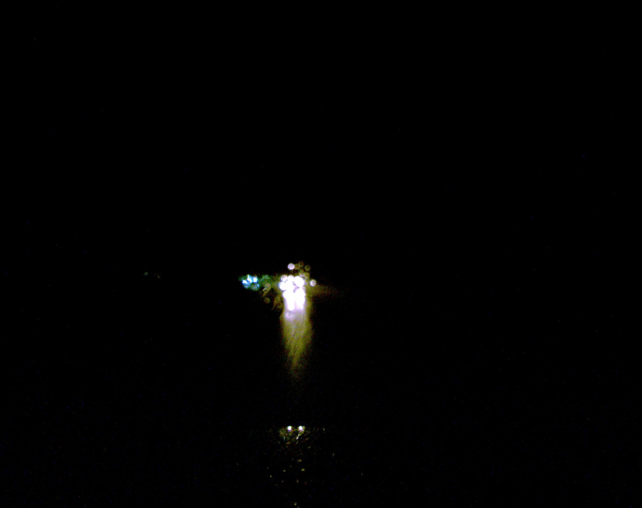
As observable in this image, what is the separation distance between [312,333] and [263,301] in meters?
9.05

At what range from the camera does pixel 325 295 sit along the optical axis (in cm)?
2185

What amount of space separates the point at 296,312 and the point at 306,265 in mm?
39155

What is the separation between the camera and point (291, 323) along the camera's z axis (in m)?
10.2

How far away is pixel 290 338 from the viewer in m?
7.67

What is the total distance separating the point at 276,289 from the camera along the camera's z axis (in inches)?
1284

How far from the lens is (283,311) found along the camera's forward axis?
44.7 feet

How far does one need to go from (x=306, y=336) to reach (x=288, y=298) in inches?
503

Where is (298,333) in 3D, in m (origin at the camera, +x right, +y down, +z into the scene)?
(-0.66, 2.26, 8.26)

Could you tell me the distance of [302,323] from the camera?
9898 mm

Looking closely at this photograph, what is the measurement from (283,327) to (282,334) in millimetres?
947

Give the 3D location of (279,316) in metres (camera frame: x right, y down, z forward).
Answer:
(-1.70, 2.56, 12.02)

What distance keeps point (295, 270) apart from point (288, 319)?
4643cm

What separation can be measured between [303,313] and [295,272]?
145 ft

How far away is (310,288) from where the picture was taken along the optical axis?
1282 inches

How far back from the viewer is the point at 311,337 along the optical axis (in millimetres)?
7741

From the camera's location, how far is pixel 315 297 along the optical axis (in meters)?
20.6

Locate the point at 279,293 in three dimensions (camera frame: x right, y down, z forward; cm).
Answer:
(-376, 356, 2643)
